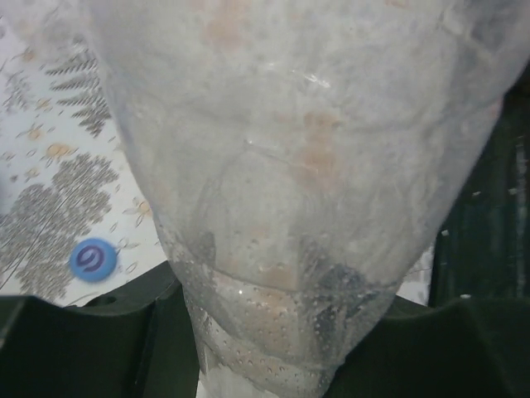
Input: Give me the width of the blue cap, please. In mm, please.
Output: Around 32 millimeters
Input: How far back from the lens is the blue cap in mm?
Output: Around 232 millimeters
